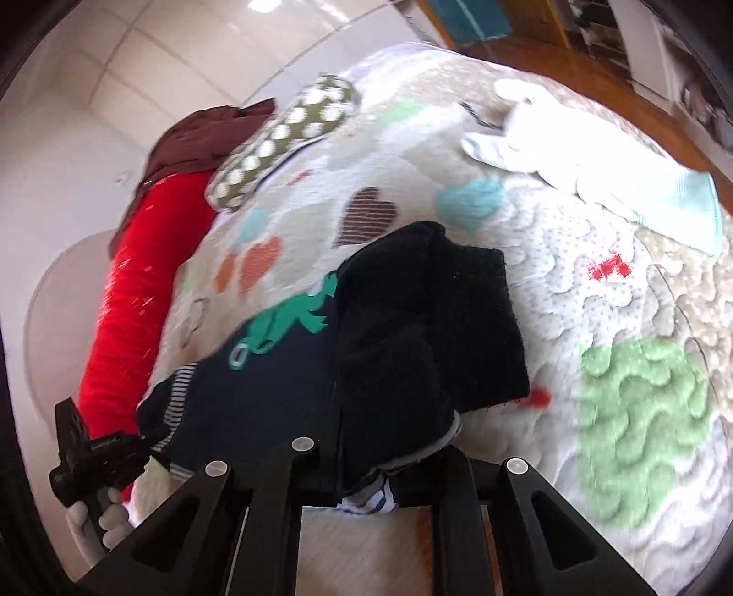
Between the point at column 166, row 233 and the point at column 237, row 300, what's the distance? Report lengths in cm. Roughly is fine.
Answer:
47
What's the length of the vector from the point at column 139, row 357 to the dark waistband at column 440, row 330? Report lengths in cm. Roughly is fine.
Answer:
68
Check whether the point at column 237, row 300 lies at a greater depth than the dark waistband at column 440, row 330. Yes or no?
Answer:
Yes.
How much extra distance from the camera does the point at column 166, row 233 have compared with the point at column 271, row 381? Report lengths in cm. Roughly is fine.
Answer:
40
Depth to the point at column 263, row 418, please. Report lengths in cm. Roughly is fine.
Answer:
18
Find the depth of the point at column 525, row 496. Report lengths in cm. Roughly is fine.
Answer:
5
How far is the point at column 263, row 418 away from the point at column 423, row 137? Report lengths in cm. Roughly is fine.
Answer:
30
how far between the point at column 271, row 381 and the point at column 525, row 496
Report lengths in cm. Roughly is fine.
Answer:
17
